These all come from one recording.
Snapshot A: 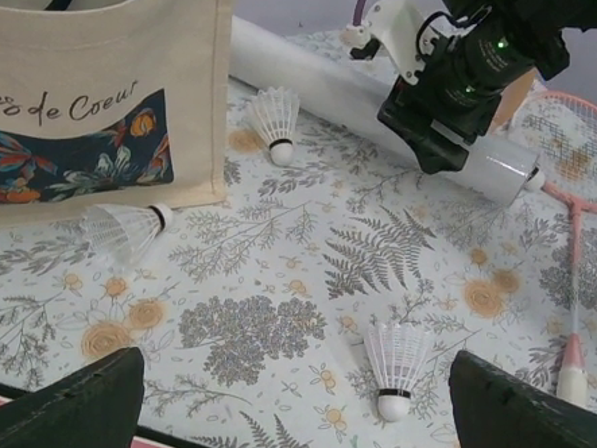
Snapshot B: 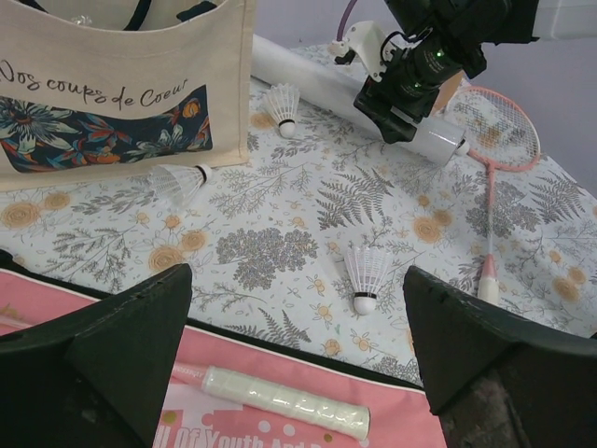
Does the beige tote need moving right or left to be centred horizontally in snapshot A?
Right
